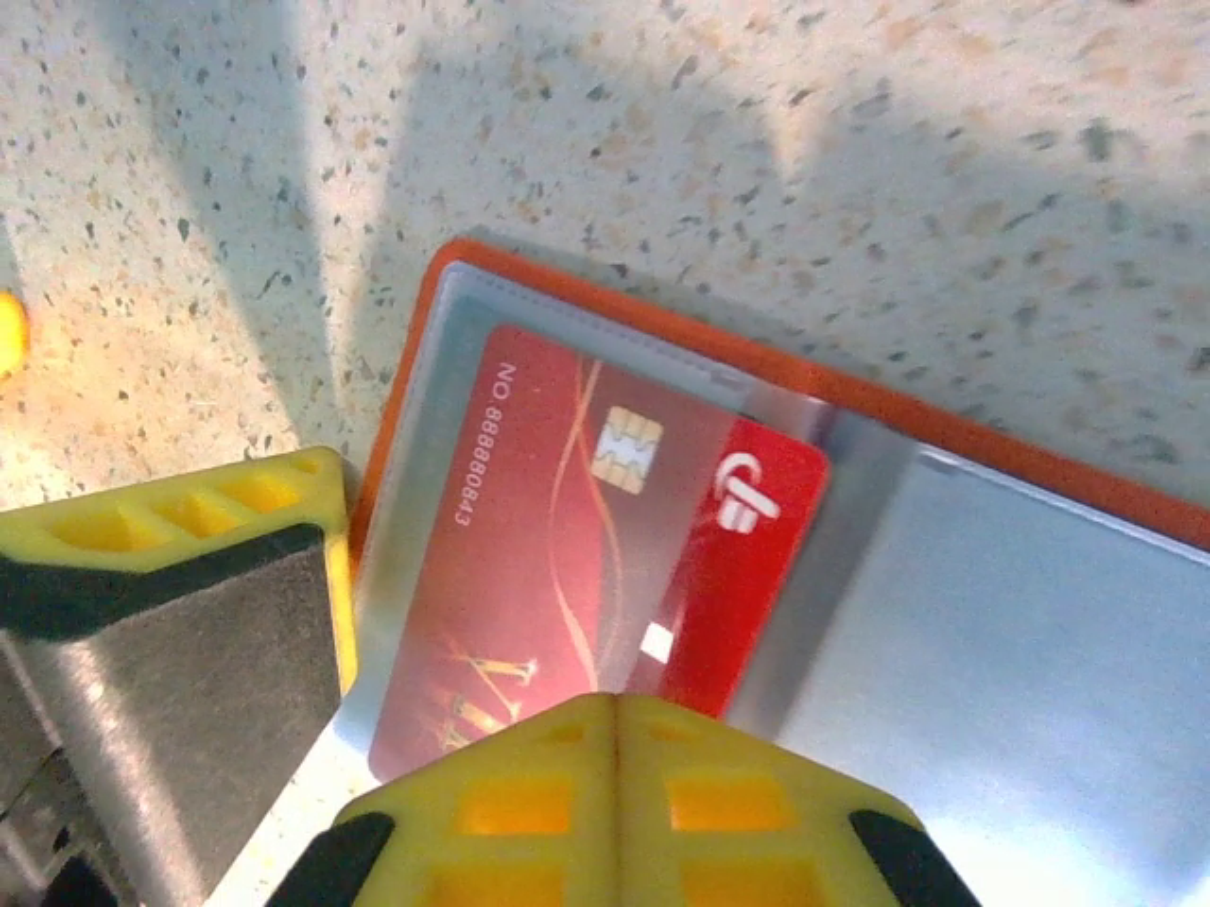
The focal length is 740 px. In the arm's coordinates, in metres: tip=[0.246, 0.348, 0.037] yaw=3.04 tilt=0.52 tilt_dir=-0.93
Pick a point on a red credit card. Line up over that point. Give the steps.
Red credit card: at (615, 505)
Spot straight below the gripper: (662, 683)
Error right in the picture ≈ -0.007 m
Error up in the picture ≈ 0.026 m
Picture right, in the arm's axes = (cos(yaw), sin(yaw)) = (cos(3.04), sin(3.04)) = (-0.995, 0.101)
Picture up, in the arm's axes = (-sin(yaw), cos(yaw)) = (-0.101, -0.995)
Move = error right × picture right + error up × picture up = -0.007 × (-0.995, 0.101) + 0.026 × (-0.101, -0.995) = (0.004, -0.027) m
Goal = tip + move = (0.246, 0.348) + (0.004, -0.027) = (0.250, 0.321) m
Distance to move = √(0.004² + (-0.027)²) = 0.027 m
Lined up before the move (within 0.02 m)? 0.027 ≥ 0.02, so no
